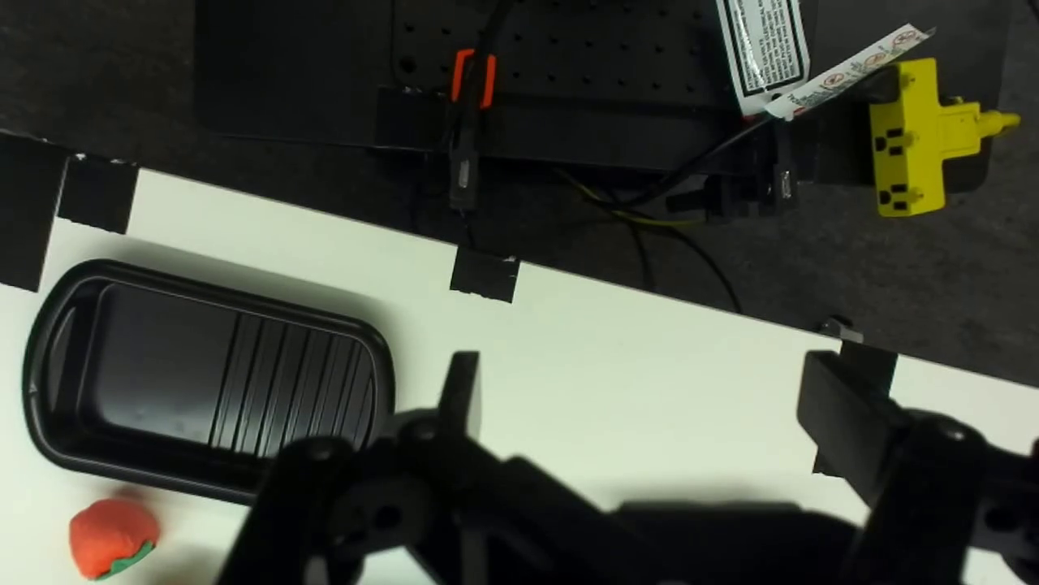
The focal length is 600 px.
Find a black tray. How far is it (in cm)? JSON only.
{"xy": [204, 377], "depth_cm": 46.8}
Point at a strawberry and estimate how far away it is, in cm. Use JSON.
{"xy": [112, 536], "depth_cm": 44.4}
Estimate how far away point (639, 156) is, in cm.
46.2
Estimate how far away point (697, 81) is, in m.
0.451
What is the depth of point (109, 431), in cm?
46.8
